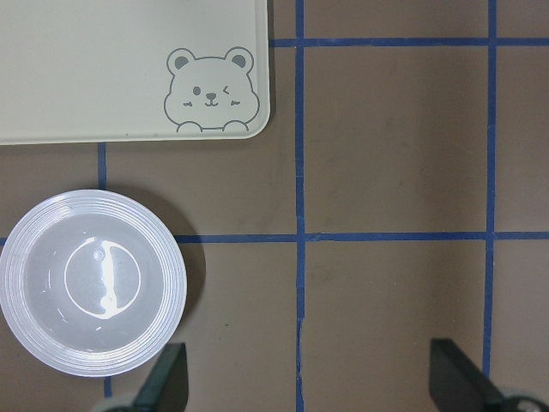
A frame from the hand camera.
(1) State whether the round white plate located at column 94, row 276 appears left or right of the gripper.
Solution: Left
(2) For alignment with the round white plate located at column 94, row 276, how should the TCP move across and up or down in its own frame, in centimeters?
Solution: Left by 23.7cm, then down by 6.6cm
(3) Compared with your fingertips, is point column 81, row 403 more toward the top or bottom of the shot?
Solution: Bottom
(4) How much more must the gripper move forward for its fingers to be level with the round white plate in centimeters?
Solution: 32.6cm
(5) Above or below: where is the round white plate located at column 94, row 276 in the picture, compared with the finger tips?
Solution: Above
